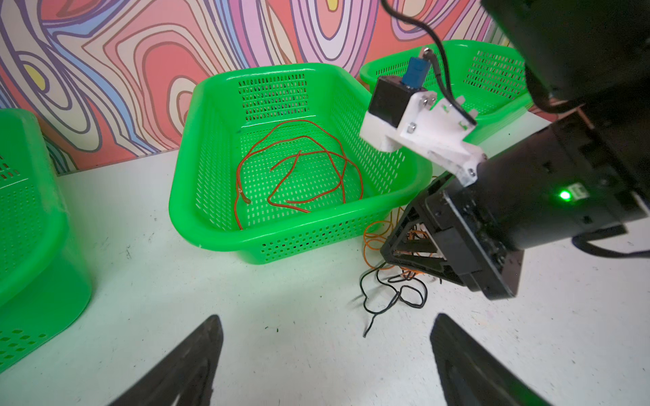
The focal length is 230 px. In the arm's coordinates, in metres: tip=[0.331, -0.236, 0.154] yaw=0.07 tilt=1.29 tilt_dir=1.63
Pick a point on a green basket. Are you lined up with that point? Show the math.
Green basket: at (242, 102)
Spot straight below the gripper: (322, 395)
Error right in the image ~ -0.159 m
Error up in the image ~ 0.408 m
Image right, in the arm's axes = (cos(yaw), sin(yaw)) = (cos(0.07), sin(0.07)) = (0.998, 0.070)
Image up, in the arm's axes = (-sin(yaw), cos(yaw)) = (-0.070, 0.998)
Move = error right * image right + error up * image up = -0.159 * (0.998, 0.070) + 0.408 * (-0.070, 0.998) = (-0.187, 0.396) m
Goal = tip + move = (0.331, -0.236) + (-0.187, 0.396) = (0.144, 0.160) m
Length of the move = sqrt((-0.187)**2 + 0.396**2) = 0.438 m
Lined up (within 0.02 m)? 0.438 >= 0.02, so no
